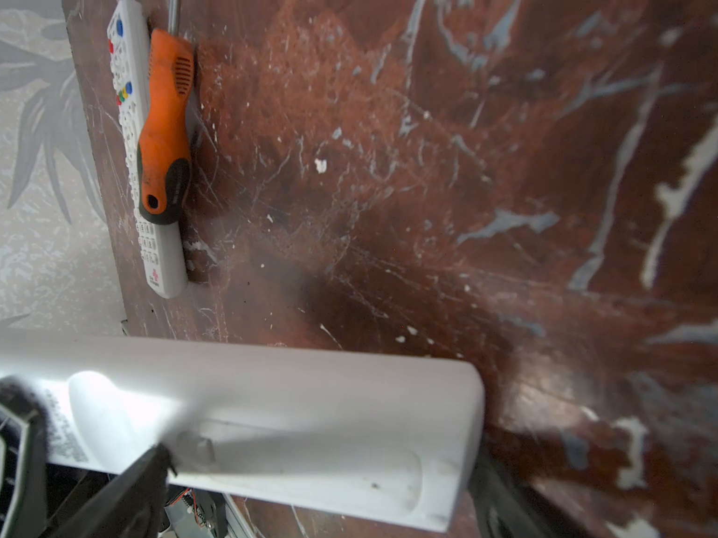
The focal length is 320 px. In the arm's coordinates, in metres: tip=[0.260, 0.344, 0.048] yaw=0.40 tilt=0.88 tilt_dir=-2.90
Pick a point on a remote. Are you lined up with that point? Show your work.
Remote: at (265, 416)
Going straight down, the gripper lands at: (310, 462)
Error right in the picture ≈ -0.004 m
Error up in the picture ≈ 0.020 m
Picture right, in the arm's axes = (cos(yaw), sin(yaw)) = (cos(0.40), sin(0.40)) = (0.921, 0.389)
Picture up, in the arm's axes = (-sin(yaw), cos(yaw)) = (-0.389, 0.921)
Move = error right × picture right + error up × picture up = -0.004 × (0.921, 0.389) + 0.020 × (-0.389, 0.921) = (-0.011, 0.017) m
Goal = tip + move = (0.260, 0.344) + (-0.011, 0.017) = (0.249, 0.361) m
Distance to move = √((-0.011)² + 0.017²) = 0.02025 m
Lined up (within 0.02 m)? 0.02025 ≥ 0.02, so no
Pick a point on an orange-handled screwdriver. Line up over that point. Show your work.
Orange-handled screwdriver: at (163, 131)
Going straight down, the gripper lands at: (310, 462)
Error right in the picture ≈ -0.148 m
Error up in the picture ≈ 0.094 m
Picture right, in the arm's axes = (cos(yaw), sin(yaw)) = (cos(0.40), sin(0.40)) = (0.921, 0.389)
Picture up, in the arm's axes = (-sin(yaw), cos(yaw)) = (-0.389, 0.921)
Move = error right × picture right + error up × picture up = -0.148 × (0.921, 0.389) + 0.094 × (-0.389, 0.921) = (-0.173, 0.029) m
Goal = tip + move = (0.260, 0.344) + (-0.173, 0.029) = (0.087, 0.373) m
Distance to move = √((-0.173)² + 0.029²) = 0.175 m
Lined up to begin with (within 0.02 m)? 0.175 ≥ 0.02, so no
